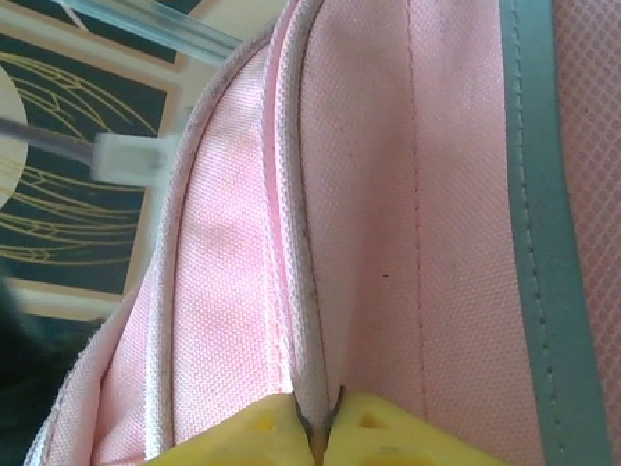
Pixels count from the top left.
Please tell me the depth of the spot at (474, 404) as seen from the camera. 9.5 centimeters
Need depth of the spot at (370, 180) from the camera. 10.7 centimeters
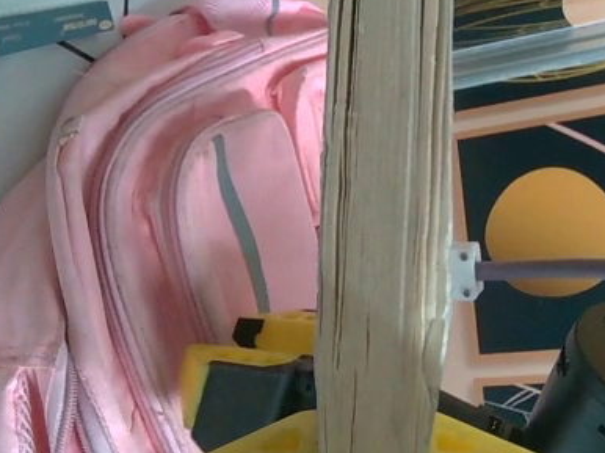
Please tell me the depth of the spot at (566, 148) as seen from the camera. 82.7 centimeters
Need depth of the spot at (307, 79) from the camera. 44.8 centimeters
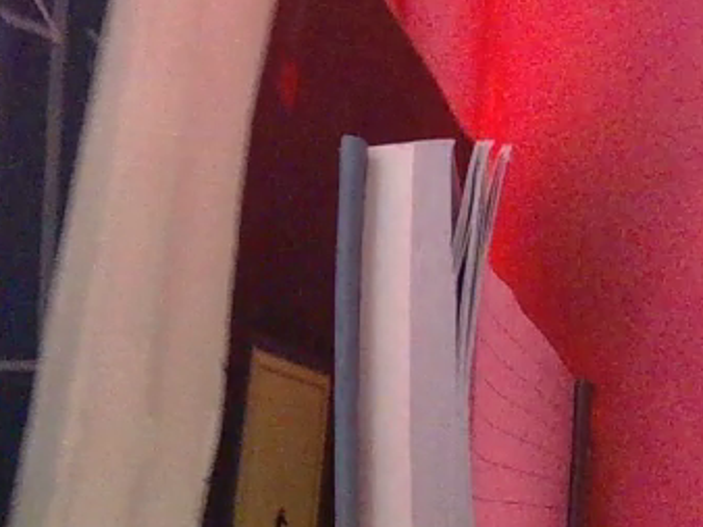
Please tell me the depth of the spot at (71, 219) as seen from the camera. 12.0 centimeters
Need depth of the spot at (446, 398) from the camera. 7.1 centimeters
